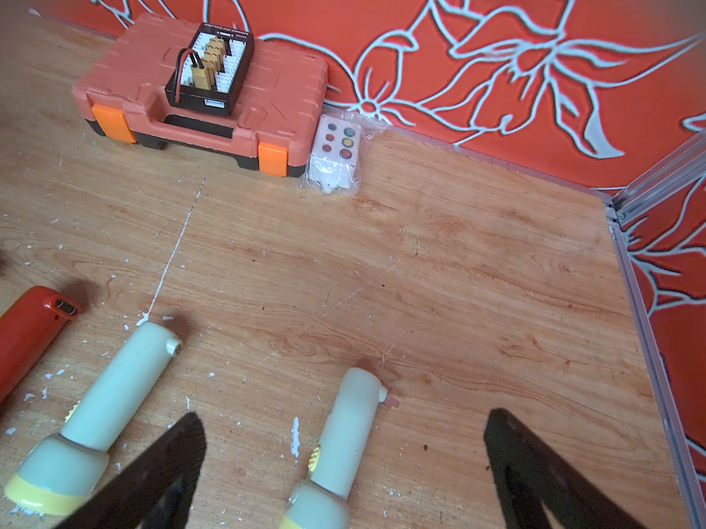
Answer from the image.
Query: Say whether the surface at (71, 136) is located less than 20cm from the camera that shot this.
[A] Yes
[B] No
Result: B
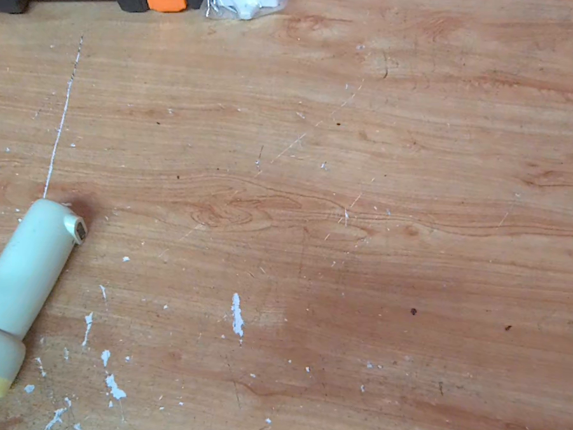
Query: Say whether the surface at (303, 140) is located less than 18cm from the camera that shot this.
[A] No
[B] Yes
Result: A
